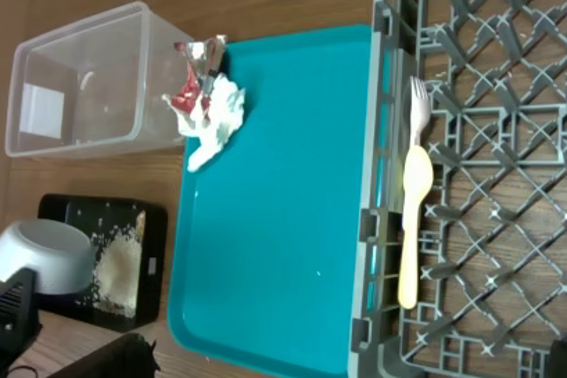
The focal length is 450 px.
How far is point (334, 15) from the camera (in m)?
0.552
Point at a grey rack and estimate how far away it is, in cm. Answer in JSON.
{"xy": [534, 63], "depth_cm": 42.7}
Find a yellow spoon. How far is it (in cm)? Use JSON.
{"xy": [419, 169], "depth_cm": 42.3}
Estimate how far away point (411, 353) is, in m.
0.440
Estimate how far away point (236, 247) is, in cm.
58.3
